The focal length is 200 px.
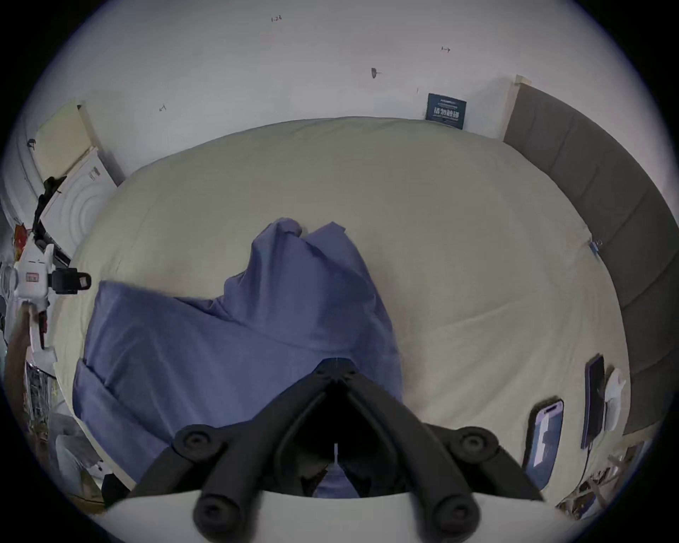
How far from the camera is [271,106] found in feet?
1.983

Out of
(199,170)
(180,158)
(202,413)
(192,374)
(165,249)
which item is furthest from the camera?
(180,158)

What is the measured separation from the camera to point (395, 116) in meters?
0.641

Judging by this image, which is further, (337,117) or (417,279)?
(337,117)

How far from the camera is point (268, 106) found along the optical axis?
605 millimetres

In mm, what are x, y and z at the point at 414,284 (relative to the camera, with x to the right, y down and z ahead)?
(90, 15, 230)

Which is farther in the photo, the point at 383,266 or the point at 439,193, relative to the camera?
the point at 439,193

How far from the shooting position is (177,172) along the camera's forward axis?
49.0cm

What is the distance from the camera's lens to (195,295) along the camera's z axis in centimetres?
23.6

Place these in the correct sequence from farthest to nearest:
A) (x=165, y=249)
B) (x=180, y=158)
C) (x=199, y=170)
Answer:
(x=180, y=158), (x=199, y=170), (x=165, y=249)

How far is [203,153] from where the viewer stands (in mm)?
555

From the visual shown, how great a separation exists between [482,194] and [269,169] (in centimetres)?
45.5

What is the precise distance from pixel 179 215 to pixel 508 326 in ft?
2.018

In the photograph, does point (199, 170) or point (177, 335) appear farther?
point (199, 170)

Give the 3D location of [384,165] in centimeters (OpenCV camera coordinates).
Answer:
(9.4, -22.4, 37.7)

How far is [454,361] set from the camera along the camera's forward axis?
0.180 m

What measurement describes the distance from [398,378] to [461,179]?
15.79 inches

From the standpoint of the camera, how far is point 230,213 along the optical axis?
0.321m

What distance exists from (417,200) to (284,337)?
29.0 centimetres

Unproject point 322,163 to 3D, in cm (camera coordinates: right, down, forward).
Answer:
(-3.7, -23.4, 39.2)

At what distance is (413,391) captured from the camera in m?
0.169

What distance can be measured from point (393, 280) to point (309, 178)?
25.9 centimetres

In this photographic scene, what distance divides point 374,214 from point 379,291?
0.422 ft
